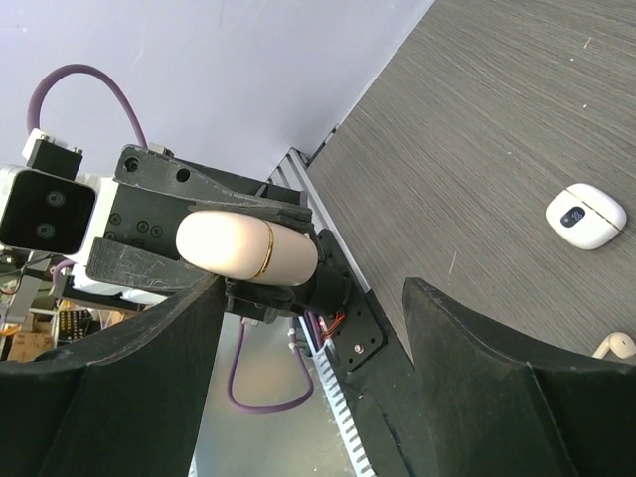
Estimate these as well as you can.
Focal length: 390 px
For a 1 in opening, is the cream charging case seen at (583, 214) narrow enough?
no

